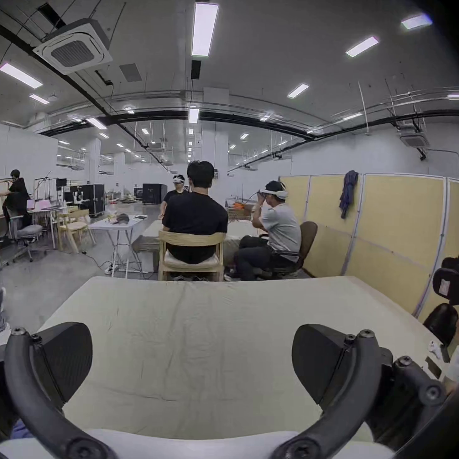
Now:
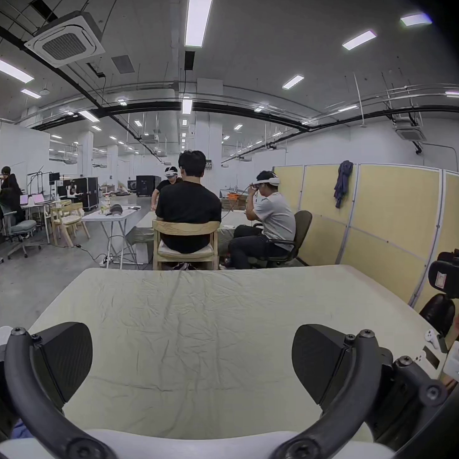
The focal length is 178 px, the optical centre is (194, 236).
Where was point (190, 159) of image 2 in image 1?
[198, 169]
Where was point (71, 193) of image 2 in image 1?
[78, 200]
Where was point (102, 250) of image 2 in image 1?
[108, 257]
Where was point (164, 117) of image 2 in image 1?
[171, 126]
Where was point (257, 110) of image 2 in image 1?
[262, 119]
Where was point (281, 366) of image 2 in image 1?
[284, 378]
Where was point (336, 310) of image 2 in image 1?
[340, 322]
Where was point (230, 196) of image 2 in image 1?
[235, 205]
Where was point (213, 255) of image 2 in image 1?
[218, 266]
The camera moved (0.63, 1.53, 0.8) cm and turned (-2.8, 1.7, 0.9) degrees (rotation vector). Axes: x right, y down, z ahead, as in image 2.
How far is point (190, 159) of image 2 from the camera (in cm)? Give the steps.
Same point in image 1: (198, 169)
Lens distortion: too large to triangulate
Estimated depth ~ 123.6 cm
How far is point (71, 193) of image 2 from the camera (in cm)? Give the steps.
Same point in image 1: (78, 200)
Lens distortion: too large to triangulate
Estimated depth ~ 493.7 cm
